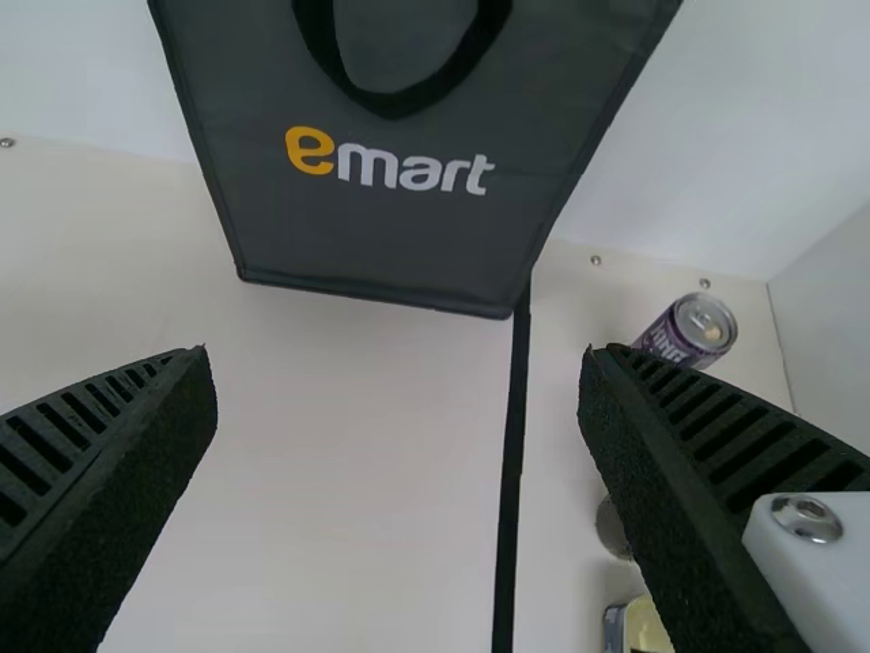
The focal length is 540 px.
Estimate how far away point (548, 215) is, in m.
0.44
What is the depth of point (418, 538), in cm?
45.9
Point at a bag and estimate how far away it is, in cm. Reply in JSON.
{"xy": [394, 148], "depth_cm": 37.6}
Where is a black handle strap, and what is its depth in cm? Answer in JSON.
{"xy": [378, 102], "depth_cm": 33.7}
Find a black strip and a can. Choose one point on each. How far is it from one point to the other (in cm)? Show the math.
Black strip: at (514, 422), depth ≈ 52.5 cm
Can: at (693, 333), depth ≈ 42.5 cm
Offset across the image ≈ 15.6 cm
Depth offset = 52.5 − 42.5 = 10.0 cm
Straight-line distance = √(offset across the image² + depth offset²) = √(15.6² + 10.0²) = 18.5 cm
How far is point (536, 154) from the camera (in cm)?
38.1
